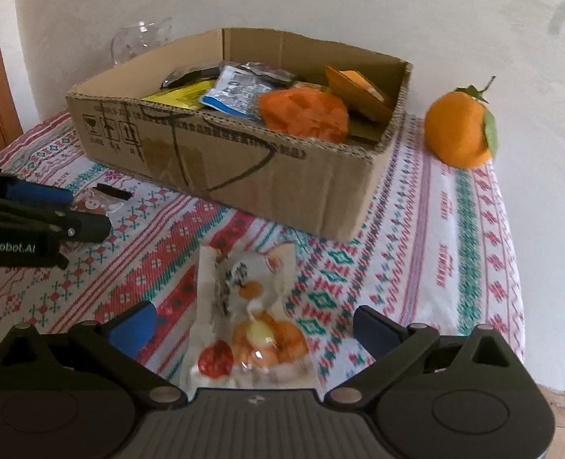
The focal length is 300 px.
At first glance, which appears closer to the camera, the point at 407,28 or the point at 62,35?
the point at 407,28

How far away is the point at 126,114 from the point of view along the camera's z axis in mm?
178

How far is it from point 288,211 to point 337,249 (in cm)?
4.0

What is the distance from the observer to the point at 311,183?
0.16 m

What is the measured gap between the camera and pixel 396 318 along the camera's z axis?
0.16 metres

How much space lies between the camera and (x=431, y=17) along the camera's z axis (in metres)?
0.26

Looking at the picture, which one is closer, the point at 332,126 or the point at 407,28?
the point at 332,126

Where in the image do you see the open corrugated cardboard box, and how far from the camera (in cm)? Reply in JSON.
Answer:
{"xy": [249, 170], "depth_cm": 17.1}

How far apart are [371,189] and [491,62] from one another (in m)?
0.29

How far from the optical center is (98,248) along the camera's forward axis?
0.17 m

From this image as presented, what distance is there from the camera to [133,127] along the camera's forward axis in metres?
0.18

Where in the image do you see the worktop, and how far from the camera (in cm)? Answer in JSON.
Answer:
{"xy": [451, 240], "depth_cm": 20.9}

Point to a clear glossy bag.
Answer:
(248, 315)

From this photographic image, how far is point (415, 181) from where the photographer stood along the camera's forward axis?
0.26 m

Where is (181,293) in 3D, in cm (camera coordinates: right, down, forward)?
(-5.5, 3.5, 15.9)

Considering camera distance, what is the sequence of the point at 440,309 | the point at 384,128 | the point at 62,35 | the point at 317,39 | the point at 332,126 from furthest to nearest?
the point at 62,35, the point at 317,39, the point at 384,128, the point at 332,126, the point at 440,309

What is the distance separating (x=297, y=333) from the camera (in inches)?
5.15

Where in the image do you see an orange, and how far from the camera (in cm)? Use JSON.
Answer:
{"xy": [460, 133], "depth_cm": 25.6}

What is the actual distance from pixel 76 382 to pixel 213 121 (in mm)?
140

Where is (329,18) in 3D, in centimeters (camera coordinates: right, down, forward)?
(6.5, -26.4, 31.5)

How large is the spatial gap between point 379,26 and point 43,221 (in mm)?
385
